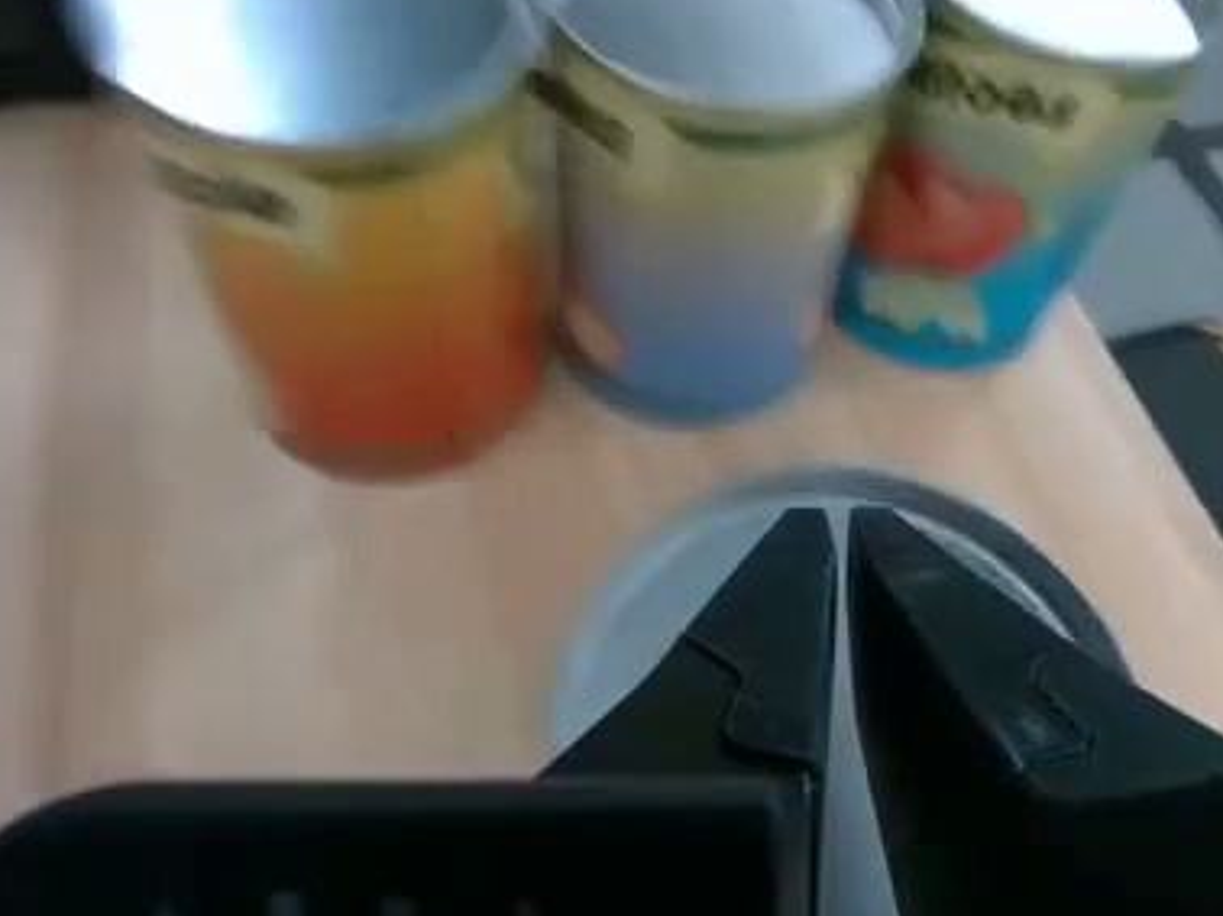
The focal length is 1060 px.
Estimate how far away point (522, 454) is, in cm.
23.8
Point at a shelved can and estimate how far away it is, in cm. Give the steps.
Position in the image: (305, 24)
Edges: (193, 241), (522, 83)
Size in the image = sqrt((522 - 193)^2 + (241 - 83)^2) = 365 px
Physical size ≈ 6.0 cm
Distance from the camera = focal length * physical size / size in the image = 1060 * 6.0 / 365 = 17.4 cm
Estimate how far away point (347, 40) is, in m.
0.17
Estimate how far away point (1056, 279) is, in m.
0.25
